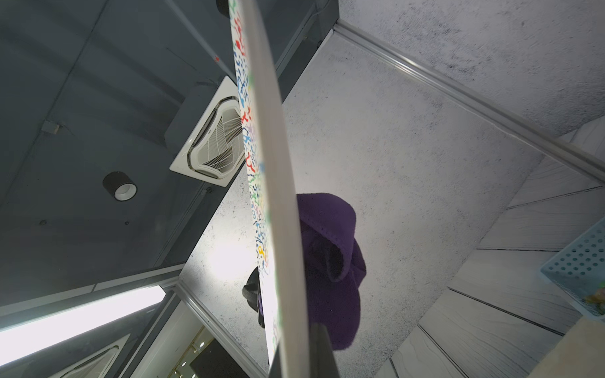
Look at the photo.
Of the spot at (57, 5) and the spot at (91, 213), the one in front from the camera's view is the spot at (57, 5).
Along the camera's viewing axis, the spot at (379, 284) is 620 mm out.
The spot at (110, 230) lies at roughly 1944 mm from the camera.
